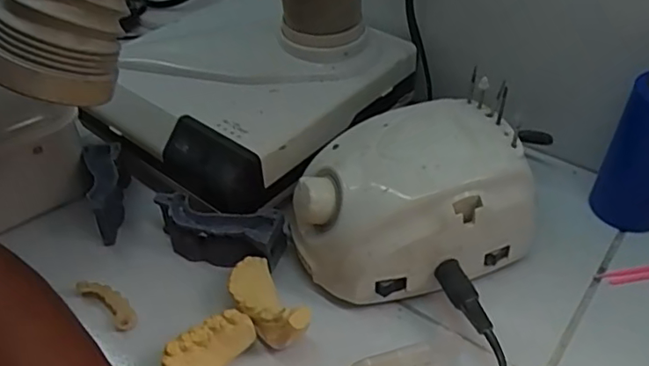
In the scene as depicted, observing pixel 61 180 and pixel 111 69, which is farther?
pixel 61 180

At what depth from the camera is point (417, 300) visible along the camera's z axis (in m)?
0.351

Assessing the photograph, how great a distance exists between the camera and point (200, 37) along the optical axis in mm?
432

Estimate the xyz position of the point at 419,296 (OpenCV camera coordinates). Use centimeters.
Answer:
(5.8, 7.0, 34.9)

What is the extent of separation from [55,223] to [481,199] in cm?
29.1

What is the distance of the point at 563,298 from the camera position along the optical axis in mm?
352

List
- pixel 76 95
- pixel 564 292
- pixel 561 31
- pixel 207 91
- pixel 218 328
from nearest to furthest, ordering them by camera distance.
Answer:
pixel 76 95, pixel 218 328, pixel 564 292, pixel 207 91, pixel 561 31

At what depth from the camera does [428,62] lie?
0.465m

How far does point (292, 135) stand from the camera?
369 millimetres

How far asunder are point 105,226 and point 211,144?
0.289 feet

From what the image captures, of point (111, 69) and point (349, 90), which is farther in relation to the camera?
point (349, 90)

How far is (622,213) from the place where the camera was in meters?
0.390

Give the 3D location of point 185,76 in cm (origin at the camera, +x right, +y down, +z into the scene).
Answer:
(-9.9, -7.6, 40.4)

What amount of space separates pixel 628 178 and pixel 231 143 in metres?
0.262

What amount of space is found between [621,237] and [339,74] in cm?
22.6

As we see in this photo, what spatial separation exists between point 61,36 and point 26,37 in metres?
0.015

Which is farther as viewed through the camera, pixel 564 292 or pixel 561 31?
pixel 561 31

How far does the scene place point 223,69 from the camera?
0.402 metres

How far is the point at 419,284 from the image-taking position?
13.40 inches

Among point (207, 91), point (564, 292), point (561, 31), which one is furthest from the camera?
point (561, 31)

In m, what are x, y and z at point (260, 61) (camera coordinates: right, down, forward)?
(-0.046, -0.087, 0.404)

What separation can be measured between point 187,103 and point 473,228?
0.660 feet

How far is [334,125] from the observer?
1.279ft
